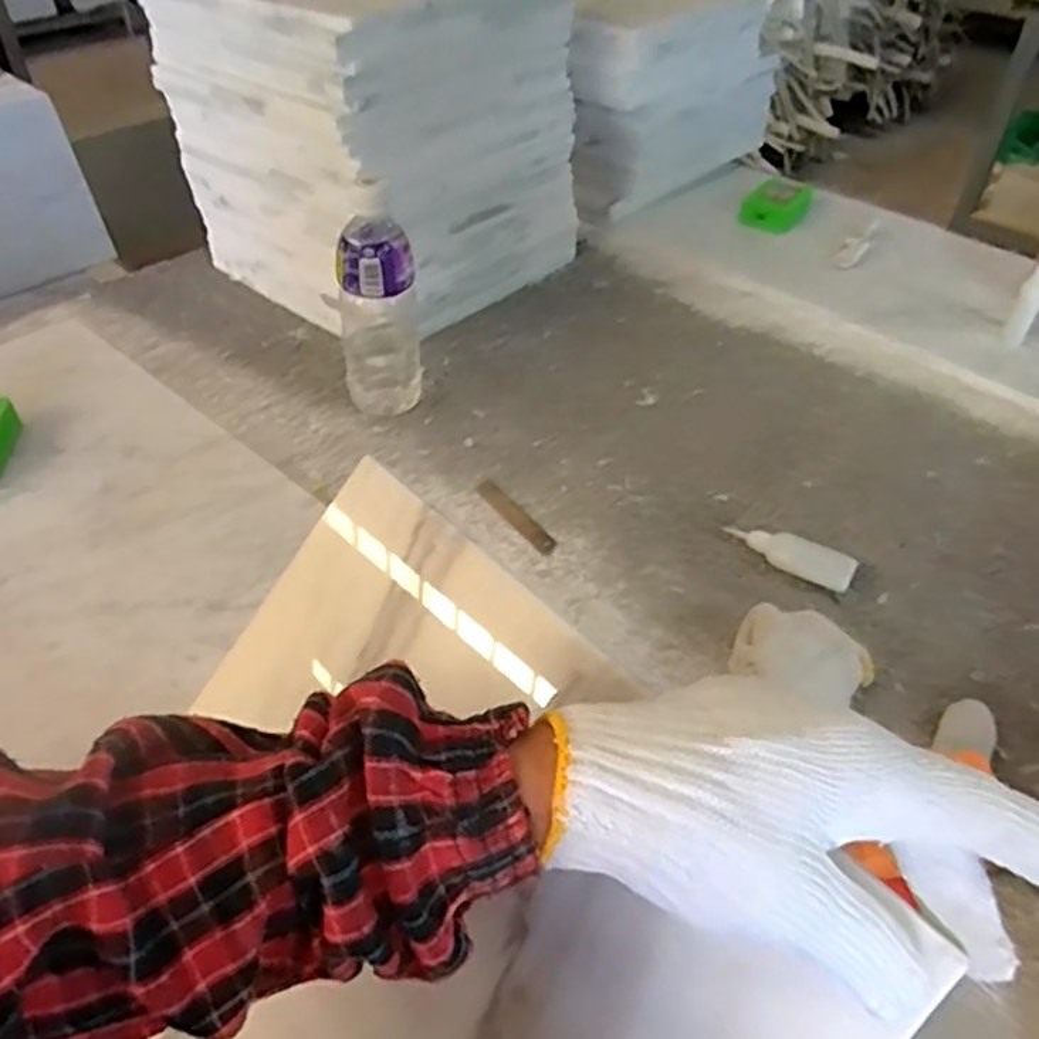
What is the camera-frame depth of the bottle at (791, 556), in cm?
64.8
